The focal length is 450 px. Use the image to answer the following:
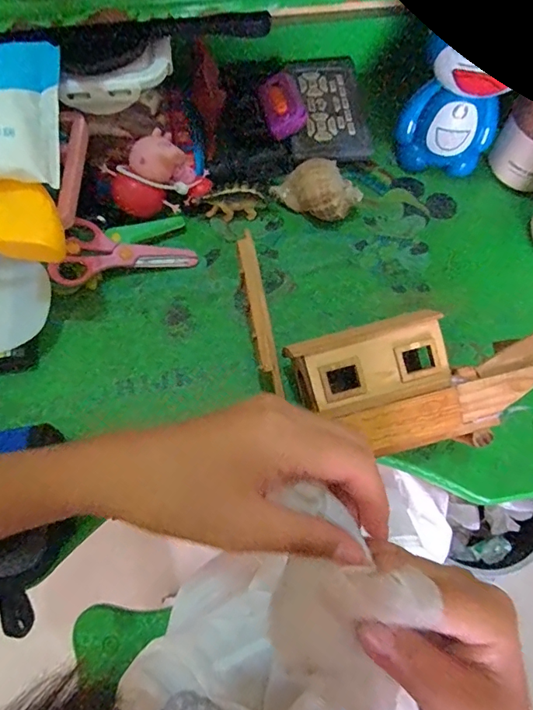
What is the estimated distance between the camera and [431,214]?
0.441m

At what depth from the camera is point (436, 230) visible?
17.08 inches

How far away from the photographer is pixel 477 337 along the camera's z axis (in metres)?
0.391

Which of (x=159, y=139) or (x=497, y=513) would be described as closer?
(x=159, y=139)

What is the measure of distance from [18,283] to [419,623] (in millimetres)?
366

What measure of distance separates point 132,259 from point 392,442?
0.864ft

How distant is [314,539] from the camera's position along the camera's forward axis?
0.186 metres

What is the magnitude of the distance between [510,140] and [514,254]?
108mm

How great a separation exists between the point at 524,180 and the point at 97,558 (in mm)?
907

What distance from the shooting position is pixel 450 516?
0.696m

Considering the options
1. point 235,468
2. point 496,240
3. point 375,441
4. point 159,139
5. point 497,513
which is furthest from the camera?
point 497,513

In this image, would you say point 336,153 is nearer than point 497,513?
Yes

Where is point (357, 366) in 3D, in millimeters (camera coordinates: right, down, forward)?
(60, 7, 298)

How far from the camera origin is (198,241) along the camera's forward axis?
41.6 cm

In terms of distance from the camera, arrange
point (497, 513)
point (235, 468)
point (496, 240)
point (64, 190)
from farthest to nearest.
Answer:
1. point (497, 513)
2. point (496, 240)
3. point (64, 190)
4. point (235, 468)

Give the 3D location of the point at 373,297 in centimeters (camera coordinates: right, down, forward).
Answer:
(9.7, -5.2, 40.7)

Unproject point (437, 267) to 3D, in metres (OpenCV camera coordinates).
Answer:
(0.159, -0.081, 0.419)

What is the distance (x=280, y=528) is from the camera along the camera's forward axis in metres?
0.183

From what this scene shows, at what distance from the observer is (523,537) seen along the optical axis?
2.273ft

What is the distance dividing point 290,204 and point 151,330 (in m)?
0.175

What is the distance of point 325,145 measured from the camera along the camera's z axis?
1.446ft

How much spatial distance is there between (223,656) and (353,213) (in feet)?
1.440

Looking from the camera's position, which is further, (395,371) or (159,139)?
(159,139)
